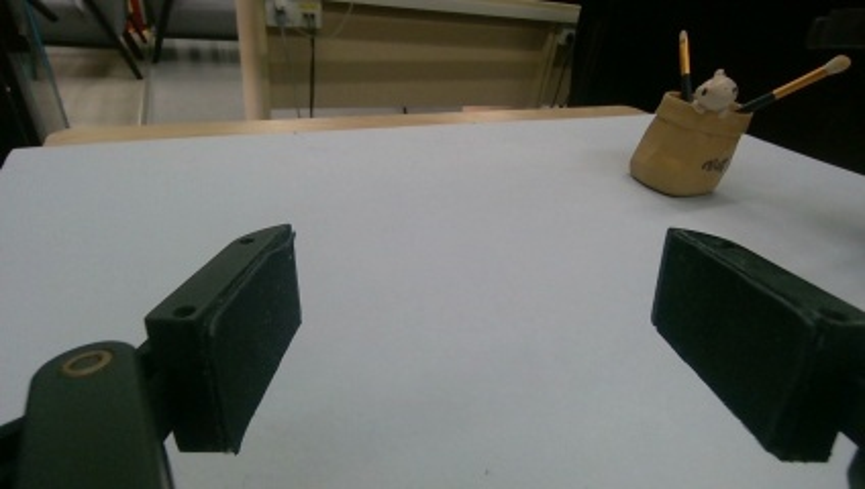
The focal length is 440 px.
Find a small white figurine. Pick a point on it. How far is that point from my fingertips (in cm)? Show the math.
Where the fingertips would meet: pixel (472, 269), depth ≈ 11.2 cm
Small white figurine: pixel (717, 94), depth ≈ 34.0 cm
Forward = object depth − fingertip depth = 34.0 − 11.2 = 22.8 cm
Right of the fingertips ≈ 21.2 cm
Down from the fingertips ≈ -12.2 cm
Straight-line distance = √(forward² + right² + down²) = √(22.8² + 21.2² + (-12.2)²) = 33.4 cm
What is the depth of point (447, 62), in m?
1.702
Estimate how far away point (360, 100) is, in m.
1.636
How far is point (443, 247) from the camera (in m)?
0.276
